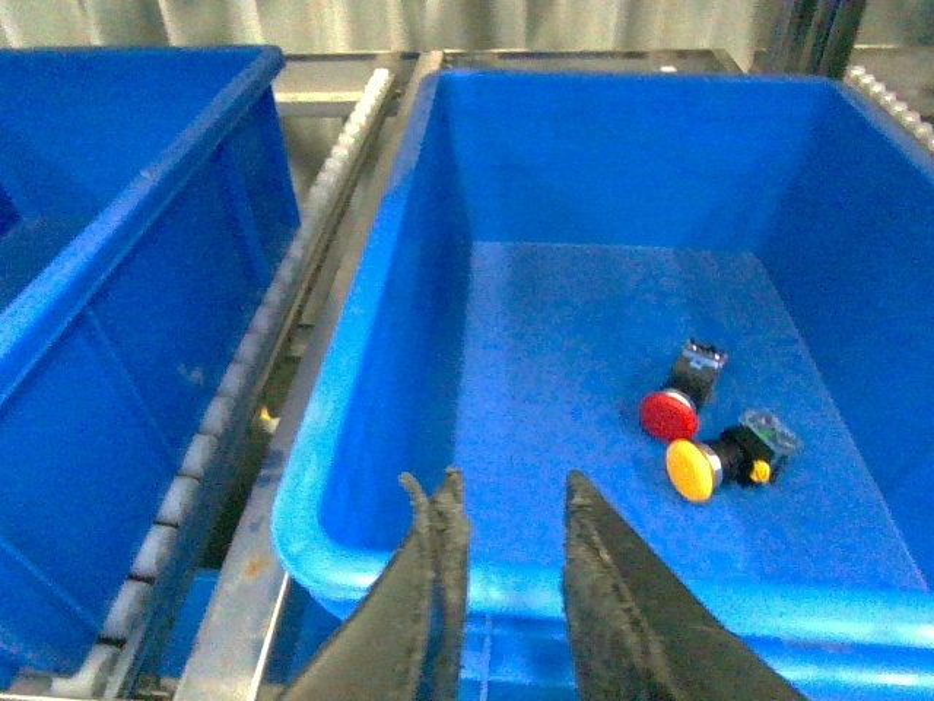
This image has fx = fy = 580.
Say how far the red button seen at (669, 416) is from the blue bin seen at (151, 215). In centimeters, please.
33 centimeters or so.
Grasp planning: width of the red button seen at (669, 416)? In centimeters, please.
Looks like 4 centimeters.
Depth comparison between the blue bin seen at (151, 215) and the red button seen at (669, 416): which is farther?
The red button, it's more distant.
